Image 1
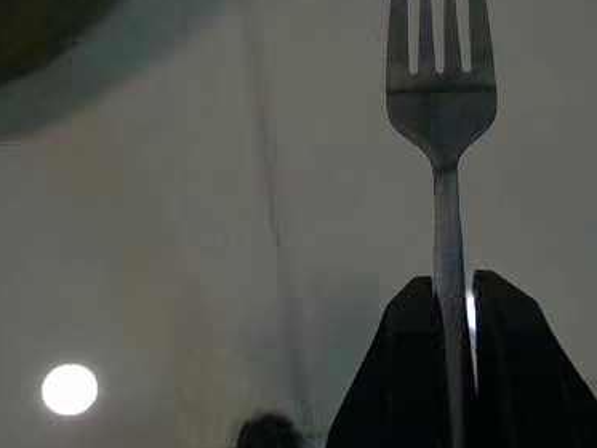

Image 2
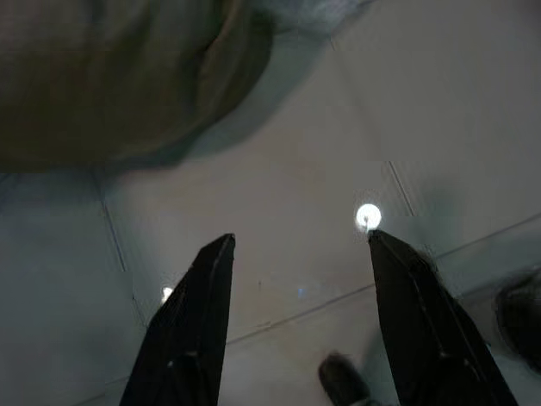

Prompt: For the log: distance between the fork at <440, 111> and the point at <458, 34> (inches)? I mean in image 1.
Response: 1.1

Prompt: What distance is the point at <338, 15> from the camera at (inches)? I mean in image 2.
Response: 32.0

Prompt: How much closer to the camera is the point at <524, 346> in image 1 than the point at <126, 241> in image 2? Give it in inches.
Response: 27.1

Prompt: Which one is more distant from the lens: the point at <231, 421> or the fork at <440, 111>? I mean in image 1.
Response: point at <231, 421>

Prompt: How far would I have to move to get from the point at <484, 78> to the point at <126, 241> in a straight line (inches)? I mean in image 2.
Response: 35.4

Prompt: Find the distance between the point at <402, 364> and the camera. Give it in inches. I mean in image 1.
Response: 3.2

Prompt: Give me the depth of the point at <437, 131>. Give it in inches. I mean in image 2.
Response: 31.0

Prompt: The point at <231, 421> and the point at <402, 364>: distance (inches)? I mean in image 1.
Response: 25.4

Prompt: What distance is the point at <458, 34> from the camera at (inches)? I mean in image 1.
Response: 5.8

